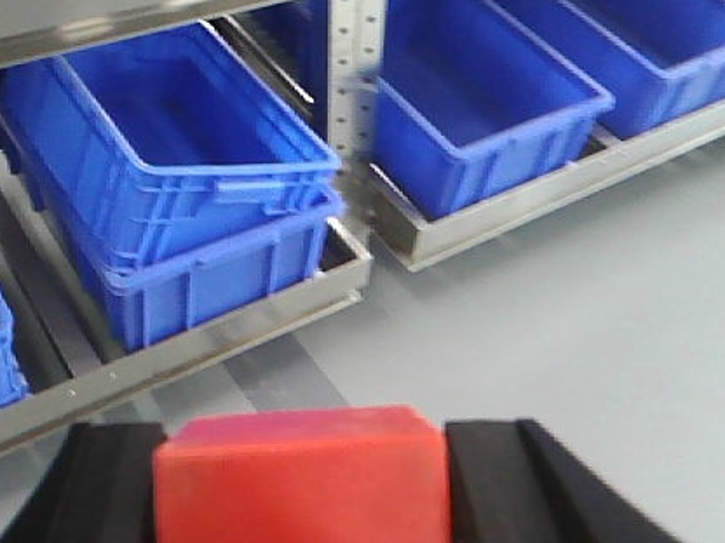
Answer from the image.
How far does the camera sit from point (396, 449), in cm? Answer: Roughly 9.9 cm from the viewpoint.
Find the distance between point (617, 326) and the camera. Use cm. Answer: Roughly 157.7 cm.
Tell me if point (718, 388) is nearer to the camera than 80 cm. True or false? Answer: false
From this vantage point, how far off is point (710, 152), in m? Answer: It's 2.072 m away.
